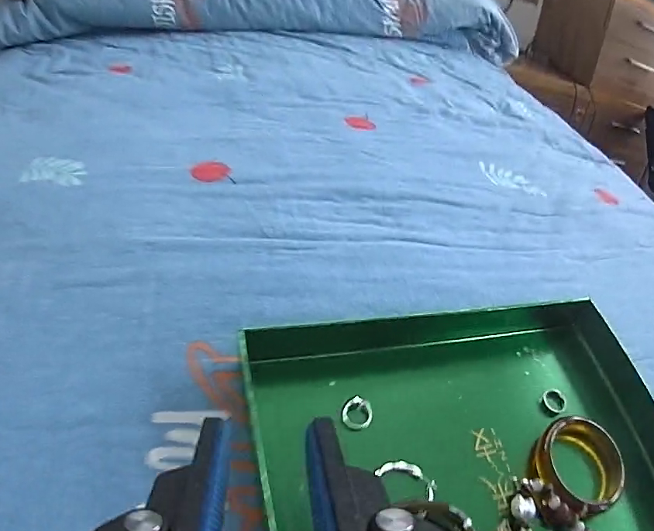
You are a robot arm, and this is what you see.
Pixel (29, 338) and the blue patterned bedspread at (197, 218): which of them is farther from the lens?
the blue patterned bedspread at (197, 218)
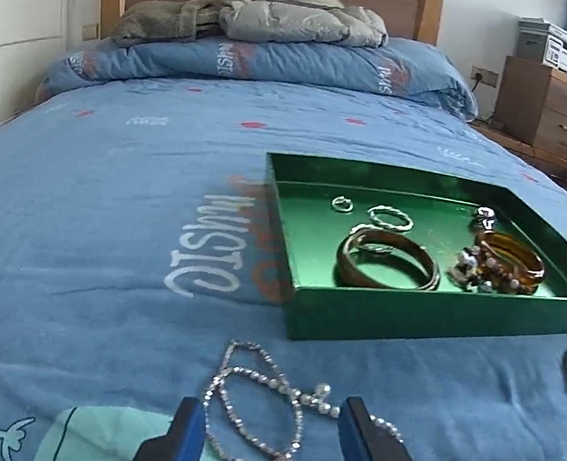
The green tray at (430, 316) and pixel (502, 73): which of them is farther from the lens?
pixel (502, 73)
